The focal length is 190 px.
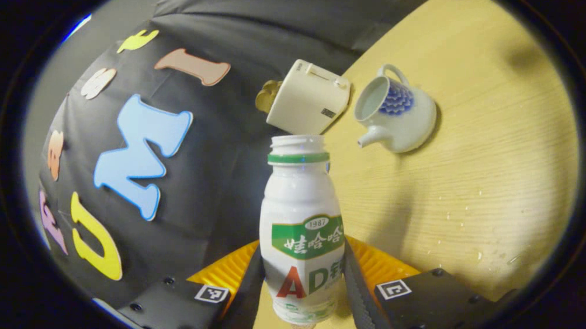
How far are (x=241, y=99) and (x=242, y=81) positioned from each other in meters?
0.086

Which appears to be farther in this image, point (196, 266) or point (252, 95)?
point (252, 95)

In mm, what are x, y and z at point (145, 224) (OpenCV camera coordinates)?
(-446, 211, 407)

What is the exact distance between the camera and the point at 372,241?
184mm

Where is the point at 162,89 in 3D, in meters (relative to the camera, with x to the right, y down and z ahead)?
(-0.454, -0.288, 0.478)

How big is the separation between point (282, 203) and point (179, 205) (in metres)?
0.487

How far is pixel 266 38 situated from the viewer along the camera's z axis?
1.986ft

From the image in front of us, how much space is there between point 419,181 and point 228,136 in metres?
0.496

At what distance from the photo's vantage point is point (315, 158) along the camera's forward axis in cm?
10.1

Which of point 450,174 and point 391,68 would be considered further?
point 391,68

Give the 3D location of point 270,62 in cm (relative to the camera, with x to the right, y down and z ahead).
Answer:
(-9.0, -45.1, 62.1)

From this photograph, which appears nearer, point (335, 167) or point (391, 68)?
point (391, 68)

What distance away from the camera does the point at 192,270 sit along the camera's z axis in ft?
1.389

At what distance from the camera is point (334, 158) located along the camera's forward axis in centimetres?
40.1

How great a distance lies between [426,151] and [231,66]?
0.676 m

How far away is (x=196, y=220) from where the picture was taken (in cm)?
45.8

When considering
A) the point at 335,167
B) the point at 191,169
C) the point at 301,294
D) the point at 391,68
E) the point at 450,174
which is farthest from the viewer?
the point at 191,169

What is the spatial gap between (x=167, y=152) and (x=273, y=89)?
1.239 feet

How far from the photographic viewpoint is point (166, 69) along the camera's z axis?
0.491 meters

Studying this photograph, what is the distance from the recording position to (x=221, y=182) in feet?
1.627

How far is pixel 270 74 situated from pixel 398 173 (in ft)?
1.932

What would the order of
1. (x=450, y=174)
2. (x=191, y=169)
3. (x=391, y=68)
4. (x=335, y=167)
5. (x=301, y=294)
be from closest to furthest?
(x=301, y=294)
(x=450, y=174)
(x=391, y=68)
(x=335, y=167)
(x=191, y=169)

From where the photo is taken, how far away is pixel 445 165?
0.131 meters
